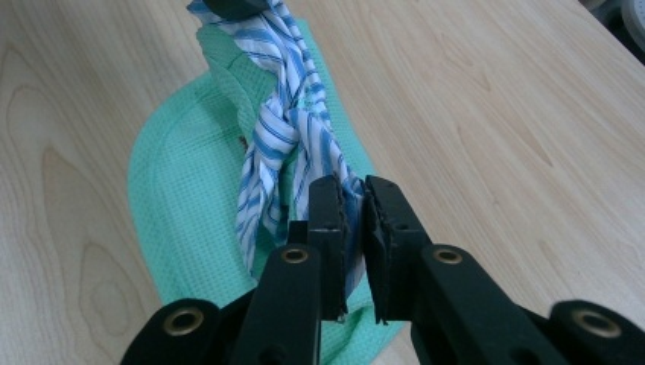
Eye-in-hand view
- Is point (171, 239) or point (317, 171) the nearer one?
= point (317, 171)
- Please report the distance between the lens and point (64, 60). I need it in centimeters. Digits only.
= 18.9
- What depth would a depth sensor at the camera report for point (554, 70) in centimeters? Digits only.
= 28.1
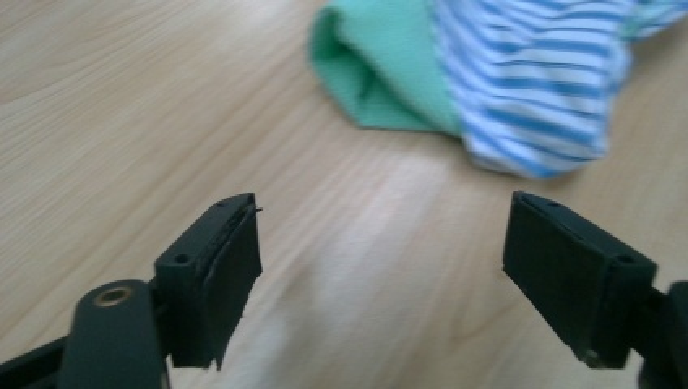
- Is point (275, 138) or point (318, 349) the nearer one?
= point (318, 349)
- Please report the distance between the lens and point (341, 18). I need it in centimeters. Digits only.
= 14.3
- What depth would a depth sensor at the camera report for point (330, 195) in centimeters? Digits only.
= 14.5
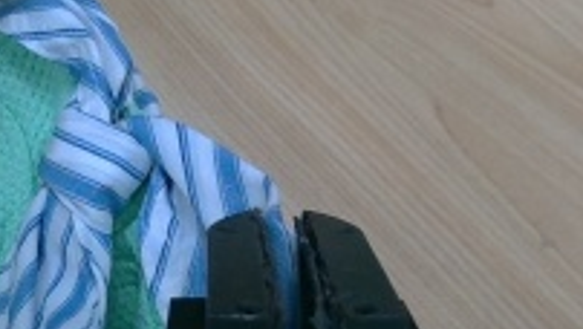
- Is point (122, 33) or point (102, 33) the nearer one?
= point (102, 33)
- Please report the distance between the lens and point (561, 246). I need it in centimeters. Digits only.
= 20.0
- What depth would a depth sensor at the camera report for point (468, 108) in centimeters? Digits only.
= 22.3
